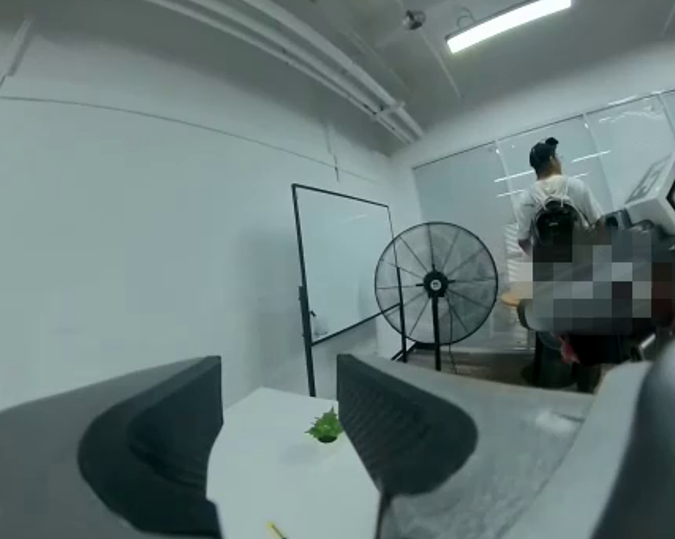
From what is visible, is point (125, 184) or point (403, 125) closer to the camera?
point (125, 184)

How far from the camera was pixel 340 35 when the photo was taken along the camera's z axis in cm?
183.2

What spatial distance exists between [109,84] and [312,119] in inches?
63.50

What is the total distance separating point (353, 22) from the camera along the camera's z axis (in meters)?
1.721

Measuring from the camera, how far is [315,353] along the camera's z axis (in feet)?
5.339

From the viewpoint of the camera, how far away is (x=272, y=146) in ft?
4.868

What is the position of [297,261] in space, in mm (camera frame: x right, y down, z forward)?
(-262, -51, 1589)

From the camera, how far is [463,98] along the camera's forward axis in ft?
7.881

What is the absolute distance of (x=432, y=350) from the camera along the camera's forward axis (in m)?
2.936

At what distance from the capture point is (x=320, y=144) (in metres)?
1.920

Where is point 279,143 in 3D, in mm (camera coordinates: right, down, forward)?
(-394, -916, 1533)

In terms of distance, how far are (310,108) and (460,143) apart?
180.9 cm

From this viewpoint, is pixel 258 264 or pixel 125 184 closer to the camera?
pixel 125 184

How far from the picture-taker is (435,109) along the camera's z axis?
8.522ft

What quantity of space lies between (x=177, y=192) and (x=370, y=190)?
1.971 m

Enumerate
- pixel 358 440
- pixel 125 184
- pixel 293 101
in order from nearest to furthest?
pixel 358 440 → pixel 125 184 → pixel 293 101

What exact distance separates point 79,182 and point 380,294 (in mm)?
1740

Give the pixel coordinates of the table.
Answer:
[301, 489]
